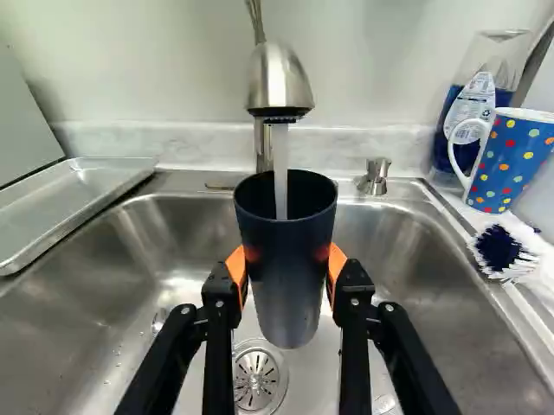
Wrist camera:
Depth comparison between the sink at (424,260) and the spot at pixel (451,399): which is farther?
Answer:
sink at (424,260)
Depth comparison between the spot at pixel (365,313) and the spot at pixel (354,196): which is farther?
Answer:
spot at pixel (354,196)
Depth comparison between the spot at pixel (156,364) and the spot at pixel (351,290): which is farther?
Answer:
spot at pixel (351,290)
